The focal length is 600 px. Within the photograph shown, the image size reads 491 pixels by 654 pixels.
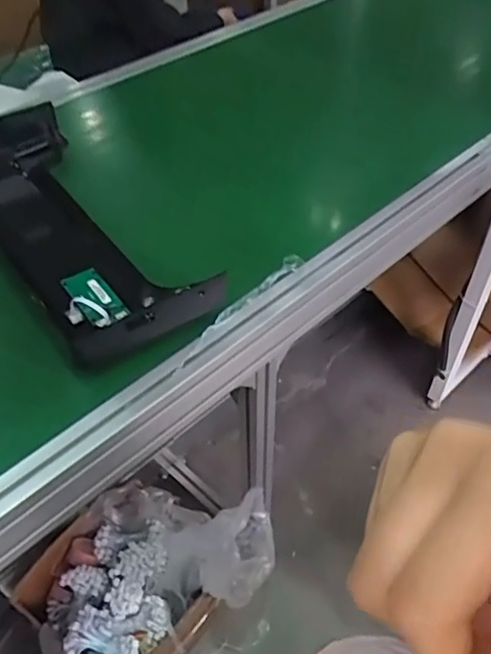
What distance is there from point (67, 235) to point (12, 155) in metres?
0.241

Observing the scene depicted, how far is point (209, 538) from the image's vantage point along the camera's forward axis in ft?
3.140

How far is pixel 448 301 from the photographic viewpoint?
5.544 ft

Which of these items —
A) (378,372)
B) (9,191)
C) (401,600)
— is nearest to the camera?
(401,600)

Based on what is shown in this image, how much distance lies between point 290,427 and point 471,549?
4.651 ft

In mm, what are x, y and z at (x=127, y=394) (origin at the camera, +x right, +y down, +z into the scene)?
(-131, 77, 665)

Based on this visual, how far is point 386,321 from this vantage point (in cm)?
161.8

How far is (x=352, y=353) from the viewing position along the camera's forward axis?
1688 millimetres

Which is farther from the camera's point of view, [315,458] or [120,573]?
[315,458]

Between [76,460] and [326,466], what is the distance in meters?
0.958

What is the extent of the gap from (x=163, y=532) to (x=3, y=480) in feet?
1.877

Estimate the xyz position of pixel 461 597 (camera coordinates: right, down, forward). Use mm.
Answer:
(54, 68, 142)

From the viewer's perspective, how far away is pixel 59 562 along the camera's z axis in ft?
3.673

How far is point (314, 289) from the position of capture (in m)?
0.838

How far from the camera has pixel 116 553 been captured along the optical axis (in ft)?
3.535

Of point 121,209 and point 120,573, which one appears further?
point 121,209

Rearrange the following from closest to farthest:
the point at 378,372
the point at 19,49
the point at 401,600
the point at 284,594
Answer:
the point at 401,600 → the point at 284,594 → the point at 378,372 → the point at 19,49

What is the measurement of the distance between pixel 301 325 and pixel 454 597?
0.695 m

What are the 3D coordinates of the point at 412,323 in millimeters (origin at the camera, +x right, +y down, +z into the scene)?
(462, -8, 1638)

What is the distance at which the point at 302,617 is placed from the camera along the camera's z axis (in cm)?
122.0

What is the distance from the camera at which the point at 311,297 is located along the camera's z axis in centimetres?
83.8

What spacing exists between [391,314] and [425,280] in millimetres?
159

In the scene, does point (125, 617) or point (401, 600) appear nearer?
point (401, 600)
